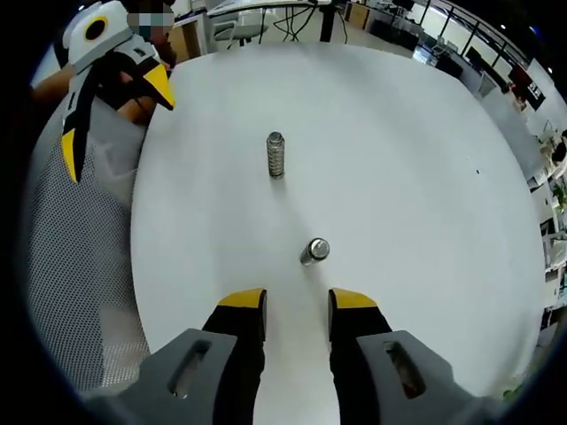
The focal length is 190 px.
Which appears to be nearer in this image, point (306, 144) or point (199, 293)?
point (199, 293)

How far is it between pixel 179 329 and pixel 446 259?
0.312 meters

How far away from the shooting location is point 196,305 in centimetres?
14.5

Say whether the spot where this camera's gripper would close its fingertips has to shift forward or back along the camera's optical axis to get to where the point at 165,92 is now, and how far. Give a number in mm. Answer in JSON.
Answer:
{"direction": "back", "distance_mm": 21}

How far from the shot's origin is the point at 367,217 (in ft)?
0.610

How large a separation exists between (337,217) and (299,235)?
0.043 meters

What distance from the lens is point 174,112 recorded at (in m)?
0.242

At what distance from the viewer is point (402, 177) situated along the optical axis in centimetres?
20.8

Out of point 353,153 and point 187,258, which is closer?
point 187,258

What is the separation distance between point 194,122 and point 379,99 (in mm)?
315

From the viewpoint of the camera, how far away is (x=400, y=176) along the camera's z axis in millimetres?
209

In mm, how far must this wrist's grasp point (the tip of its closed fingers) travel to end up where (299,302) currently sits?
35

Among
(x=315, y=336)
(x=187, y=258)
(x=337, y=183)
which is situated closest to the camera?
(x=315, y=336)

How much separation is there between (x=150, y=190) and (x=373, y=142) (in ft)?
0.980

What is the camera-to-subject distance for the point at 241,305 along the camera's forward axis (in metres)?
0.086

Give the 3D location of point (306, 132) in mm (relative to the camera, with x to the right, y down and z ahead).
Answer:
(19, -98, 225)

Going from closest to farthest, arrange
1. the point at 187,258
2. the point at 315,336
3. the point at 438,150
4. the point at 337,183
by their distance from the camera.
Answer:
the point at 315,336
the point at 187,258
the point at 337,183
the point at 438,150

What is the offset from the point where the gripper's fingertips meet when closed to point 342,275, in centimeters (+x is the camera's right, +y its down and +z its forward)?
(4.4, 0.0, 3.8)

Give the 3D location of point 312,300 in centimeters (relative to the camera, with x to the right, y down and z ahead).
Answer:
(1.9, 8.2, 15.4)

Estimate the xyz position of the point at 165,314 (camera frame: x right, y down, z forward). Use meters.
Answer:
(-0.128, 0.108, 0.137)

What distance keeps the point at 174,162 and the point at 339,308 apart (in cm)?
23.7

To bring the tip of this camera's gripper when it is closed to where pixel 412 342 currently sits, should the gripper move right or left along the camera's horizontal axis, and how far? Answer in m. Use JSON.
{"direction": "right", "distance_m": 0.040}

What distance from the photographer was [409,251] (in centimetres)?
17.3

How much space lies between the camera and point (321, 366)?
128 mm

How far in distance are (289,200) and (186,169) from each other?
0.429ft

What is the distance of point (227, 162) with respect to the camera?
204 millimetres

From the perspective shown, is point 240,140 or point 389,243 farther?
point 240,140
